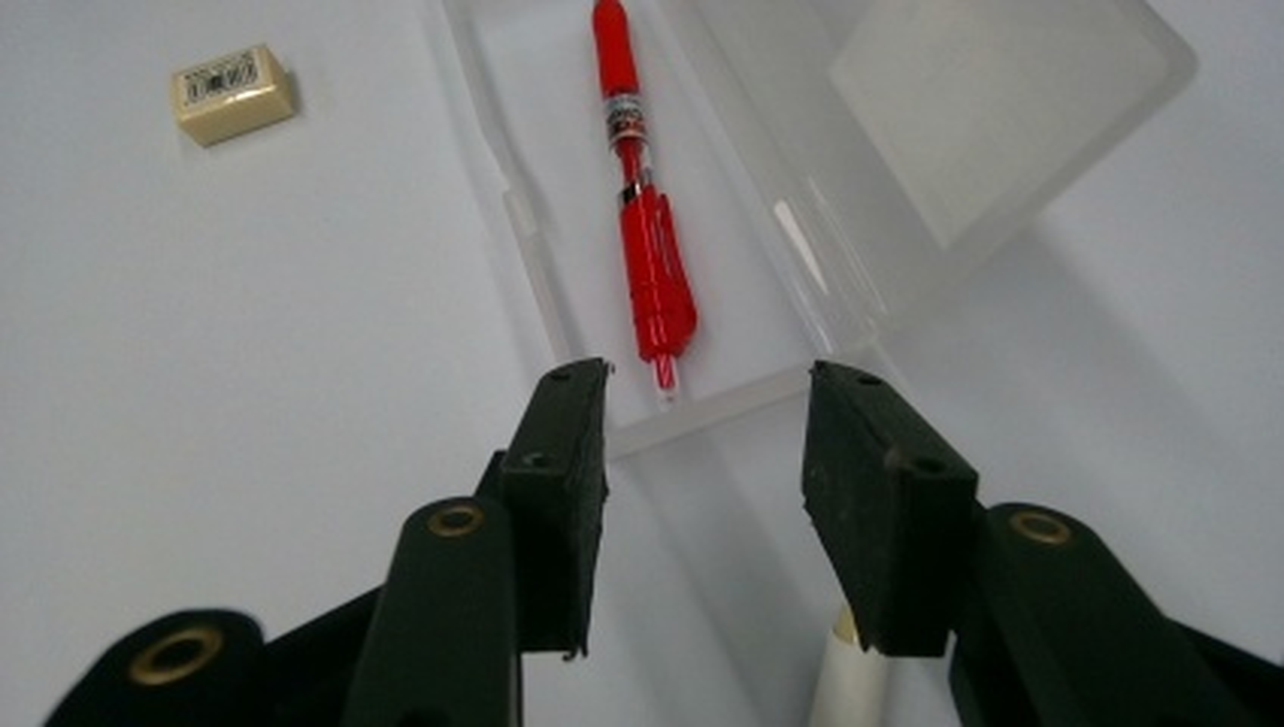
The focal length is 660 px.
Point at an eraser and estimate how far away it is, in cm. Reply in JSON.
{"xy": [234, 92], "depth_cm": 20.7}
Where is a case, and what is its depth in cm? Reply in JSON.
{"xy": [970, 104], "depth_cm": 12.6}
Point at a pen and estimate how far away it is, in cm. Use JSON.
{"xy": [643, 228], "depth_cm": 17.6}
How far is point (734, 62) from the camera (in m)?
0.21
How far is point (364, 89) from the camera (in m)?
0.22
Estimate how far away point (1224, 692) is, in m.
0.05
